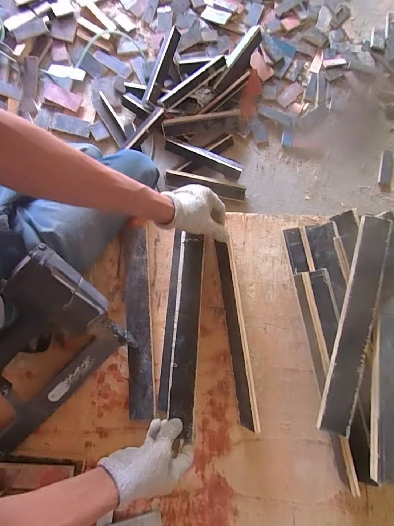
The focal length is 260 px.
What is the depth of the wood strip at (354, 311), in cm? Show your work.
Endpoints: (379, 216), (331, 432)
Physical size ≈ 37.5 cm
Apparent size = √((379 - 331)² + (432 - 216)²) = 221 px
Distance from the camera = focal length · physical size / apparent size = 260 · 37.5 / 221 = 44.1 cm
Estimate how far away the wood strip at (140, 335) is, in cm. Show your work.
Endpoints: (134, 227), (142, 420)
Physical size ≈ 38.6 cm
Apparent size = √((142 - 134)² + (420 - 227)²) = 193 px
Distance from the camera = focal length · physical size / apparent size = 260 · 38.6 / 193 = 52.0 cm
